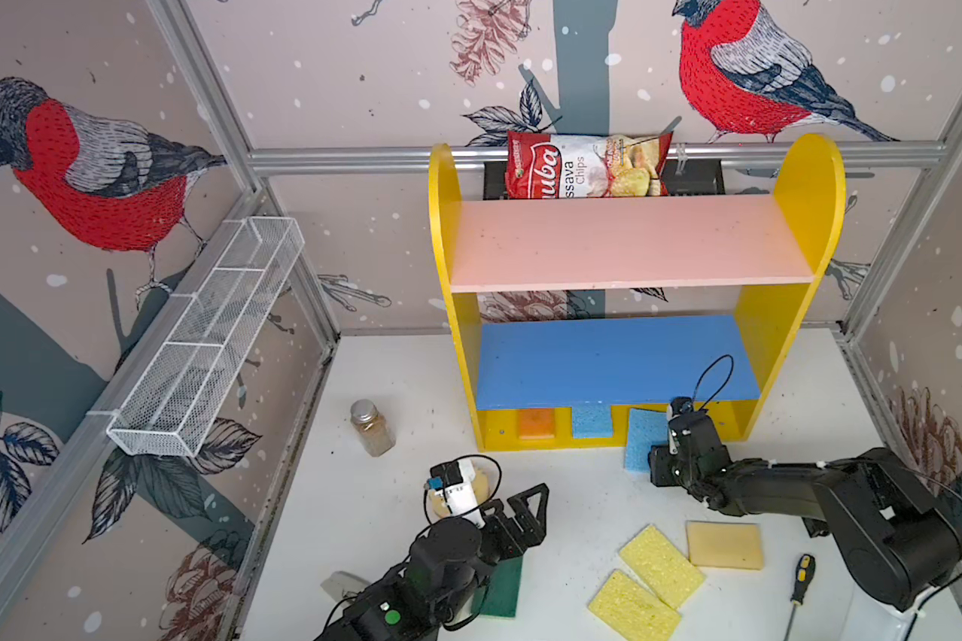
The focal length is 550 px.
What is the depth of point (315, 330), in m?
1.233
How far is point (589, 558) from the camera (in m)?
0.902
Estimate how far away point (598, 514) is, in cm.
95.2
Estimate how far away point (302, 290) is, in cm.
115.5
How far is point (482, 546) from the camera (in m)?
0.663
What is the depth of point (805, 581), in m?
0.854
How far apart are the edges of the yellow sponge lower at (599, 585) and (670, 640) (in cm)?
12.9
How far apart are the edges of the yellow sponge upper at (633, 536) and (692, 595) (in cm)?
12.3
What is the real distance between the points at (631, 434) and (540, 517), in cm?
36.4
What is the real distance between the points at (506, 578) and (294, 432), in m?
0.570
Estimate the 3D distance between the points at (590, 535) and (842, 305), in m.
0.779
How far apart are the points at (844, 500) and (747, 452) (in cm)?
54.0
